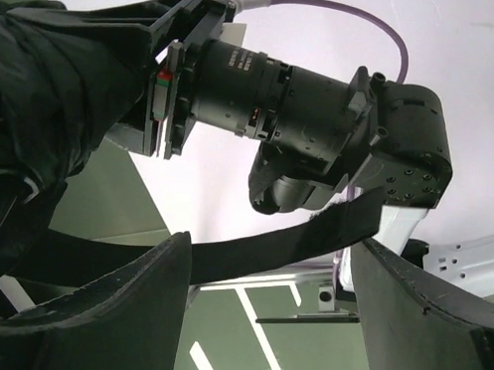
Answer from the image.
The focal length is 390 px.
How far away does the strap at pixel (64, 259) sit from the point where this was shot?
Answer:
The strap at pixel (64, 259) appears at a camera distance of 20 cm.
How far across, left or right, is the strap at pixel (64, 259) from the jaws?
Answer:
The left-right offset of the strap at pixel (64, 259) with respect to the end effector is 11 cm left.
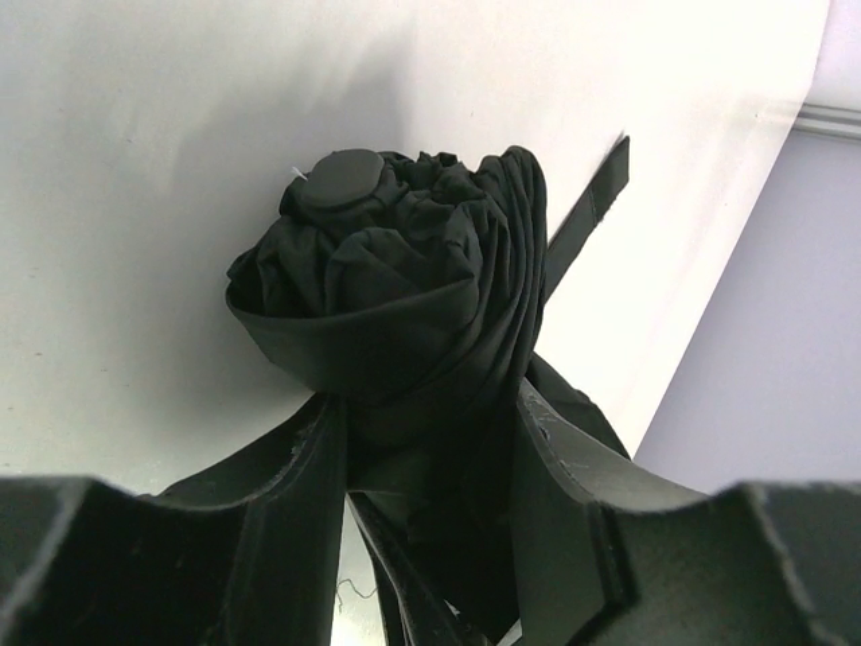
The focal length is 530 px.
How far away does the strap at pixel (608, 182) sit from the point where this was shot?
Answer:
The strap at pixel (608, 182) appears at a camera distance of 26 cm.
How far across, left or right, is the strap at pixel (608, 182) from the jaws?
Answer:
The left-right offset of the strap at pixel (608, 182) with respect to the end effector is 9 cm right.
